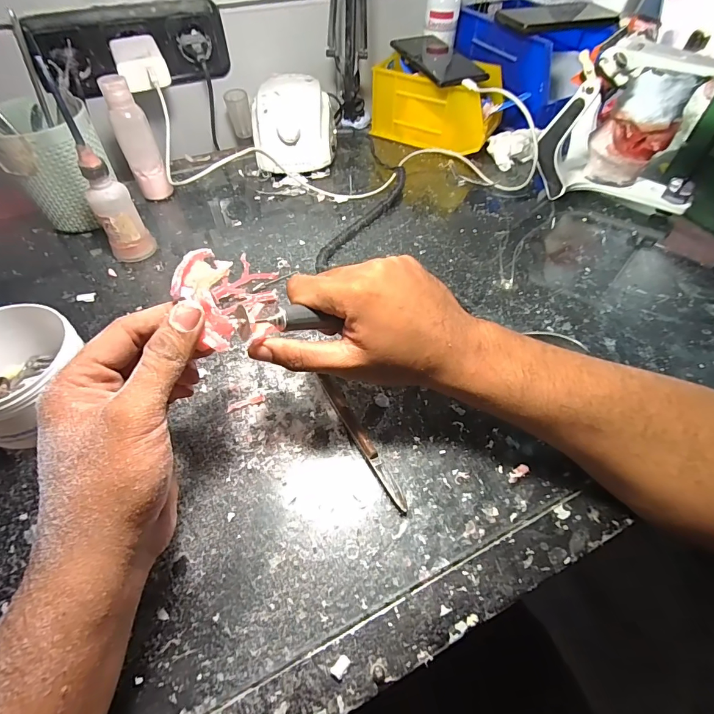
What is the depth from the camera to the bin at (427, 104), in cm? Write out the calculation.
Opposite edges: (371, 112), (501, 113)
Physical size across the view ≈ 18.8 cm
Size in pixels = √((501 - 371)² + (113 - 112)²) = 130 px
Focal length ≈ 390 px
Depth = focal length × physical size / size in pixels = 390 × 18.8 / 130 = 56.4 cm
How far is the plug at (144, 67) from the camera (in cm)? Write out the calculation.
Opposite edges: (131, 36), (148, 91)
Physical size across the view ≈ 6.6 cm
Size in pixels = √((148 - 131)² + (91 - 36)²) = 58 px
Depth = focal length × physical size / size in pixels = 390 × 6.6 / 58 = 44.4 cm
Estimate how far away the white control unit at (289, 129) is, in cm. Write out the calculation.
Opposite edges: (294, 73), (294, 173)
Physical size across the view ≈ 13.4 cm
Size in pixels = 173 - 73 = 100 px
Depth = focal length × physical size / size in pixels = 390 × 13.4 / 100 = 52.3 cm
